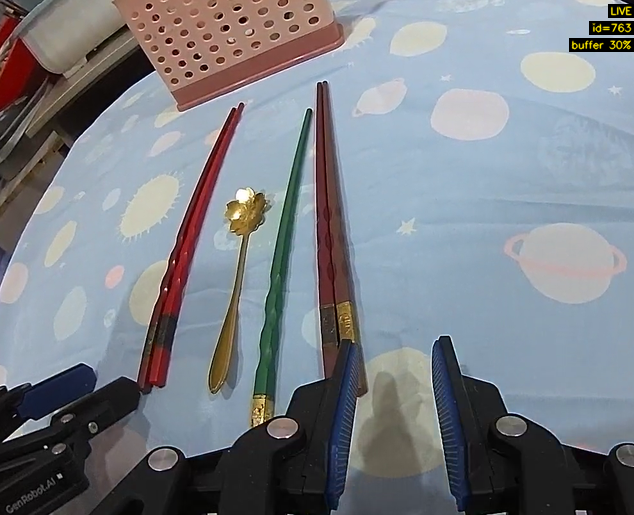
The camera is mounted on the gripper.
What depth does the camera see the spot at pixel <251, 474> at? 0.067 m
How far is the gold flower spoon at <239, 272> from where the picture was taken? 0.214 m
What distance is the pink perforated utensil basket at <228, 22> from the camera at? 0.307 m
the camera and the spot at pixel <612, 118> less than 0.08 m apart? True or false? False
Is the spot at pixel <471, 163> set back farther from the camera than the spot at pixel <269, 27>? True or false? False
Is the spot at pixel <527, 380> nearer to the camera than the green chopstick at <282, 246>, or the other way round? The spot at pixel <527, 380>
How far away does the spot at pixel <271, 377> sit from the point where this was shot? 0.166 m
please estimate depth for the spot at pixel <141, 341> 0.217 m
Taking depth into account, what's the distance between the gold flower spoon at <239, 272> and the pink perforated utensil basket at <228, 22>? 0.239 m
